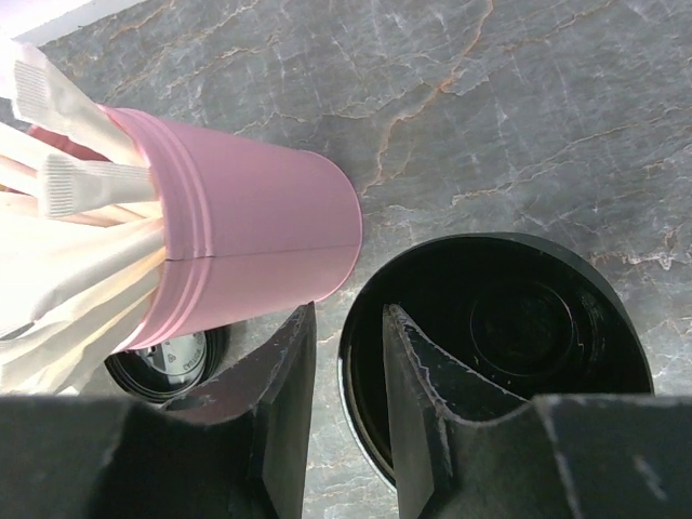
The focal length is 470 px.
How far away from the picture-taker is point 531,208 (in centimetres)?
25.2

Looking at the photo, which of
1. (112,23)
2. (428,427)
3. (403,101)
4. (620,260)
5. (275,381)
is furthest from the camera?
(112,23)

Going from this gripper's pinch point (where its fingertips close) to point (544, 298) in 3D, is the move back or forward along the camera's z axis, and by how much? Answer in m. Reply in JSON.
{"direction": "forward", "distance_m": 0.034}

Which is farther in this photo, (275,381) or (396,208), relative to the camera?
(396,208)

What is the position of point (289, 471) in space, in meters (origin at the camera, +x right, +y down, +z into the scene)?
(-0.011, 0.040, 0.087)

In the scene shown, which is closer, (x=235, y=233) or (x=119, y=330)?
(x=119, y=330)

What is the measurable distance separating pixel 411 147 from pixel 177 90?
20.3cm

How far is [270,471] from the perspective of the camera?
0.220 ft

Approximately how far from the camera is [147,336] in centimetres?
18.4

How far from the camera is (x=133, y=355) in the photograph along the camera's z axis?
369 millimetres

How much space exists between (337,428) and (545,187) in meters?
0.20

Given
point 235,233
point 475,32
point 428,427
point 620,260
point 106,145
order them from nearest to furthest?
point 428,427 < point 106,145 < point 235,233 < point 620,260 < point 475,32

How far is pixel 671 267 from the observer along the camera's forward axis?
224 mm

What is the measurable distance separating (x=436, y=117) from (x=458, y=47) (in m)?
0.04

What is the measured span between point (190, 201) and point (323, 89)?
166 millimetres

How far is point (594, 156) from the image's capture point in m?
0.24

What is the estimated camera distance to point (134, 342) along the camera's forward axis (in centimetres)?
18.3

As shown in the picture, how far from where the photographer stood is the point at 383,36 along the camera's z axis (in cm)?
28.6

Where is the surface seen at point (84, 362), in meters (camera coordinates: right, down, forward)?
(-0.075, 0.030, 0.135)

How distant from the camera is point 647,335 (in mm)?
231

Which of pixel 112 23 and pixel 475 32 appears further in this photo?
pixel 112 23

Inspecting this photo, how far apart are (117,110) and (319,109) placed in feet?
0.51

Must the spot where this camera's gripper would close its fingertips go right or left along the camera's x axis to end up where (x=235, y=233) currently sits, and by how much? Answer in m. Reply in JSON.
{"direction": "left", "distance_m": 0.046}

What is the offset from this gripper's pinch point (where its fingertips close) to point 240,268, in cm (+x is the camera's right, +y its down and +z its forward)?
(-4.6, -1.3, 5.0)

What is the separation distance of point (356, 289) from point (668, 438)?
0.902ft

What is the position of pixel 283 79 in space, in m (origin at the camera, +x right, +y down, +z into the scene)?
(-0.043, -0.124, 0.322)

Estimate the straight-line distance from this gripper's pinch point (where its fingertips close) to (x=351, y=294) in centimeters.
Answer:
15.8
